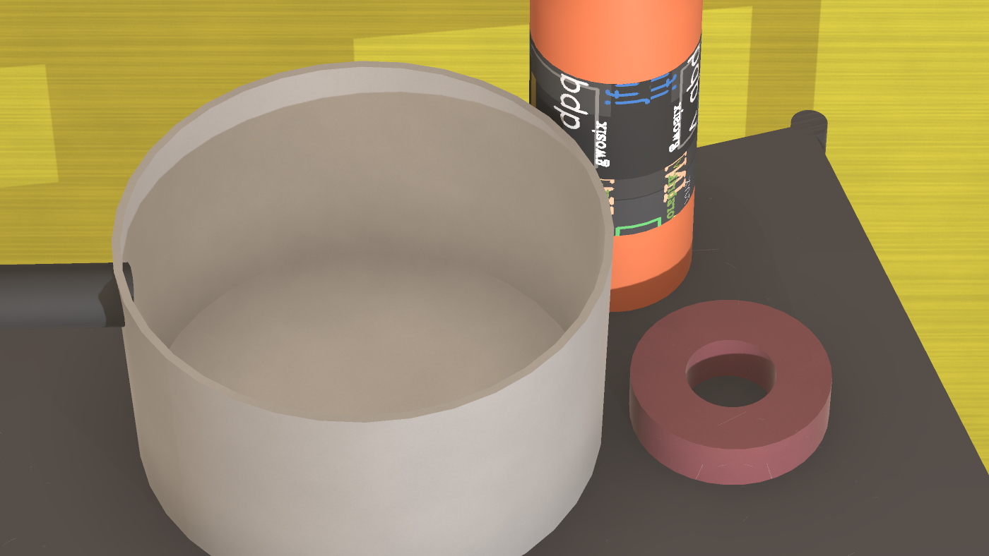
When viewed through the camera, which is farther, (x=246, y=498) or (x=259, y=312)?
(x=259, y=312)

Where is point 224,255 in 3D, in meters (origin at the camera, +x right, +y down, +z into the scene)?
(-0.098, -0.008, 1.486)

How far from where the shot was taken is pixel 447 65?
1.911 meters

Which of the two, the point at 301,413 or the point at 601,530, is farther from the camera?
the point at 601,530

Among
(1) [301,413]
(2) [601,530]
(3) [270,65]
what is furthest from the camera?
(3) [270,65]

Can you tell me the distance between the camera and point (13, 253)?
200.2 cm

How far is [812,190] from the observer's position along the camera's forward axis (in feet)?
5.048

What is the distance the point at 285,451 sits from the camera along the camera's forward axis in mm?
1350

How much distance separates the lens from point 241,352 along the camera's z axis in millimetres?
1478

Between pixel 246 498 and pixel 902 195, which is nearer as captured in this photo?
pixel 246 498

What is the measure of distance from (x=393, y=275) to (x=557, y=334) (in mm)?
66

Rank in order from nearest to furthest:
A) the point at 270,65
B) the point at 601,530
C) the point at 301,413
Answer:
the point at 301,413, the point at 601,530, the point at 270,65

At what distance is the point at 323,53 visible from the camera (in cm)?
190.5

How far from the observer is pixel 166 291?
4.797 ft

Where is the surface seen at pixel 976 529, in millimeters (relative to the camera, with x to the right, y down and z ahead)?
(167, 87, 1425)

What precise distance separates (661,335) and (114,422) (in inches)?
7.75

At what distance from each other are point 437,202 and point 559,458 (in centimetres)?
13.4

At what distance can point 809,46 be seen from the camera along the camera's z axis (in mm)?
1902

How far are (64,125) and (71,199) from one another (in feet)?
0.162

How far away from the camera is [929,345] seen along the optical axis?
2.052 meters

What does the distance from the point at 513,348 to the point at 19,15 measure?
0.488m

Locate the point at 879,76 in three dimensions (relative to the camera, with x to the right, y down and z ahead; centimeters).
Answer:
(17.9, -9.4, 191.7)

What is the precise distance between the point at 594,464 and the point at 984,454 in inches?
27.65
